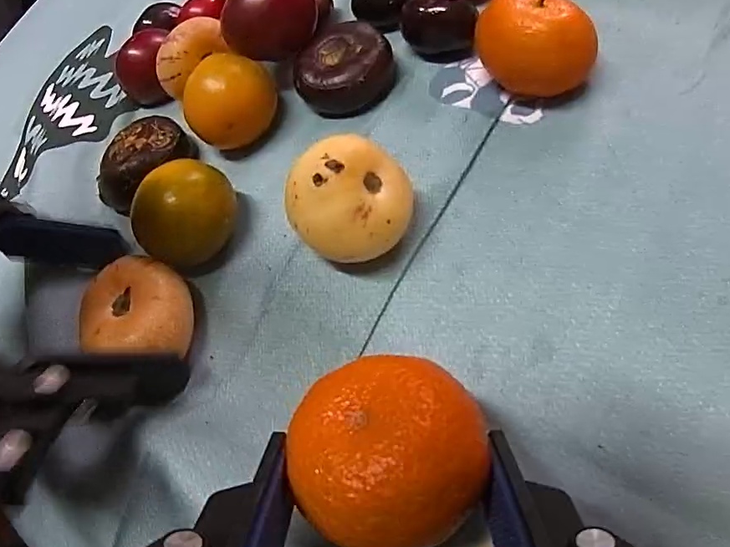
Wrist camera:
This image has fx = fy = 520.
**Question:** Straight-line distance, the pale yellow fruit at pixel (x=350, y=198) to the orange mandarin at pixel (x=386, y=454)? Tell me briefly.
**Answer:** 2.9 in or so.

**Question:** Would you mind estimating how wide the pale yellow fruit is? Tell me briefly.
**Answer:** 1.5 in, roughly.

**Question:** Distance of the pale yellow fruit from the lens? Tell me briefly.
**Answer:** Around 5.4 in.

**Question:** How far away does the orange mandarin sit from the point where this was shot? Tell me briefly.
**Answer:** About 3.7 in.

